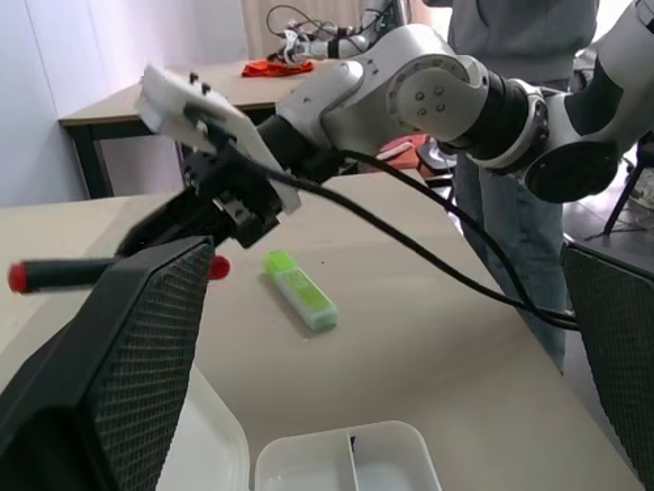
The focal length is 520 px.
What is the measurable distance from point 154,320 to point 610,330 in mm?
72

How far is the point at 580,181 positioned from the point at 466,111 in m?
0.111

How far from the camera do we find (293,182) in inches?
11.58

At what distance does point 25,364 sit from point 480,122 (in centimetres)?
31.4

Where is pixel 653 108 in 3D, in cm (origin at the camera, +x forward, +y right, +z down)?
(31.2, 20.7, -8.7)

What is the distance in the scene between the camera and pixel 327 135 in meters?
0.328

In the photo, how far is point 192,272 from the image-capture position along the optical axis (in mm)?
94

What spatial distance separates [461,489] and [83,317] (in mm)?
235

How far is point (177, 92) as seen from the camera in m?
0.257

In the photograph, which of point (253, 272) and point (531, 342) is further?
point (253, 272)

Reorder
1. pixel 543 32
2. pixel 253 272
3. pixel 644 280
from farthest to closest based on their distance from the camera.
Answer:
pixel 543 32
pixel 253 272
pixel 644 280

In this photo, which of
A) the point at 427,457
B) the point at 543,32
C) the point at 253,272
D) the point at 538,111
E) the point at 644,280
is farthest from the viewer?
the point at 543,32

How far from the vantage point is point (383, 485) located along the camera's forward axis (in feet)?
0.845

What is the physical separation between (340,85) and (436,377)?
193 millimetres

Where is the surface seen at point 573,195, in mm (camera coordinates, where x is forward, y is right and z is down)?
(375, 184, -37)

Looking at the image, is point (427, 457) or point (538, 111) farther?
point (538, 111)

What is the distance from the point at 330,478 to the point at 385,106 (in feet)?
0.696

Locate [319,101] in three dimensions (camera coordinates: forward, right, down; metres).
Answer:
(0.320, -0.004, -0.090)

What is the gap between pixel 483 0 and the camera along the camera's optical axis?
955 millimetres

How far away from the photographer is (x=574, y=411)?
0.291 m

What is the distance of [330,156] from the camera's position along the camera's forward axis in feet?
1.091

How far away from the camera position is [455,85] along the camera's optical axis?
310 millimetres

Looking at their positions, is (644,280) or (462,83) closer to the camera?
(644,280)
